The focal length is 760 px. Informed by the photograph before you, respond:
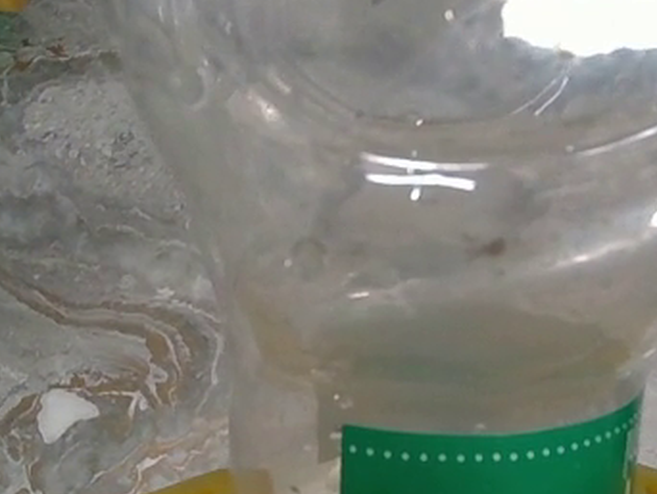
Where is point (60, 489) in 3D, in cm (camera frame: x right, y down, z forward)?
(-9.8, 8.9, 29.0)

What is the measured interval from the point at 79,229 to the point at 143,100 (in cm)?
6.0

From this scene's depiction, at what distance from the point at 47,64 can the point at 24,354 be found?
0.391ft

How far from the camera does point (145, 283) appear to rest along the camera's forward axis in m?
0.306

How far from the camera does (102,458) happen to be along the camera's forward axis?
0.292m

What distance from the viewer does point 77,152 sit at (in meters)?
0.317

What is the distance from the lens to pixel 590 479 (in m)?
0.070

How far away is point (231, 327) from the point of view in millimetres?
302

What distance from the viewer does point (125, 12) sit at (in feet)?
1.097

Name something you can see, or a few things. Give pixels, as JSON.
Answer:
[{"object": "clear bottle", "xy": [477, 54]}]

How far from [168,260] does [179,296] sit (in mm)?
15

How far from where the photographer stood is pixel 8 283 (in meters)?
0.305

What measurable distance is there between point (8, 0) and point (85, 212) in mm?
85

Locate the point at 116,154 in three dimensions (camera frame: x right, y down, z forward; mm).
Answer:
(-86, -38, 317)

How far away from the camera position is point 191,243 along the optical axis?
310 mm

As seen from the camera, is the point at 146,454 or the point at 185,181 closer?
the point at 146,454
